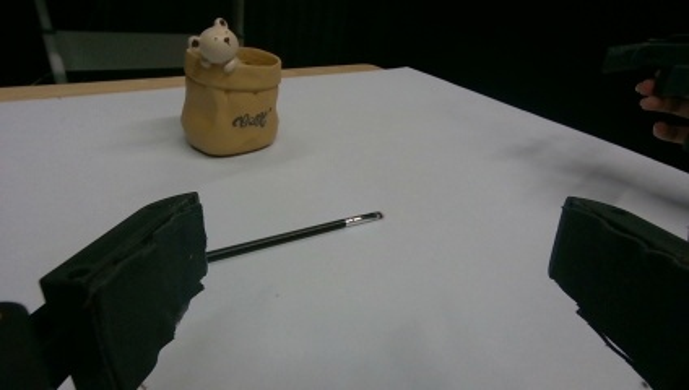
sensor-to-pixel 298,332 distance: 6.9in
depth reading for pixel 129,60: 58.8in
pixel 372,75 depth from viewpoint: 25.0in
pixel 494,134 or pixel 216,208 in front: pixel 216,208
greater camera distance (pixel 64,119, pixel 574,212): pixel 64,119
